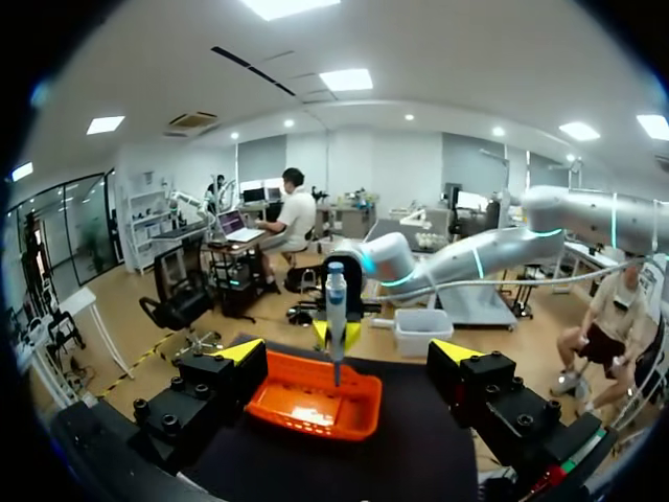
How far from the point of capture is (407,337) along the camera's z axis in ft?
4.692

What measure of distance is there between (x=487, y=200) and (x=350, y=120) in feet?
11.395

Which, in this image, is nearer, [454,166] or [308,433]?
[308,433]

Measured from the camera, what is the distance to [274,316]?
2.062 m

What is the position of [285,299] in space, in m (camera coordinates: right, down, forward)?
(-0.656, 0.423, 2.378)

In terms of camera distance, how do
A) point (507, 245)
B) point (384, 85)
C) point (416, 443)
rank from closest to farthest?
point (416, 443), point (507, 245), point (384, 85)

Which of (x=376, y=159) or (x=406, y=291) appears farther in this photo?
(x=376, y=159)

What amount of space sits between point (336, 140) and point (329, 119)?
71.9 cm

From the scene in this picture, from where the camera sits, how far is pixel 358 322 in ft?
1.000

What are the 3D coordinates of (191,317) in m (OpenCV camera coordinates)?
(-1.005, 0.366, 1.171)

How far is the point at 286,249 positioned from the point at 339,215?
6.025ft

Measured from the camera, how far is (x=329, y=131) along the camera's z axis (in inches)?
179.32

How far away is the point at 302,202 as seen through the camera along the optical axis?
7.167ft

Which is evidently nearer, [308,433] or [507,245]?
[308,433]

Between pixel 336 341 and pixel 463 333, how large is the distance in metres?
1.893

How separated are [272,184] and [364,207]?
2.908 meters

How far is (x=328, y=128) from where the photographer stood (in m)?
4.394

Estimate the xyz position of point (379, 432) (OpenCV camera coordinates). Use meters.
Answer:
(0.072, 0.356, 0.358)

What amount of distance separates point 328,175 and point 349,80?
114.01 inches

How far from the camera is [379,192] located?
4788 millimetres

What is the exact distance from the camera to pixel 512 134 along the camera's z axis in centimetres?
286.5

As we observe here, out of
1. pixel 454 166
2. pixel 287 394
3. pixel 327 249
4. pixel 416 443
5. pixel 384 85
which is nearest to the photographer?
pixel 416 443

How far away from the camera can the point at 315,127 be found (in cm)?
427.2
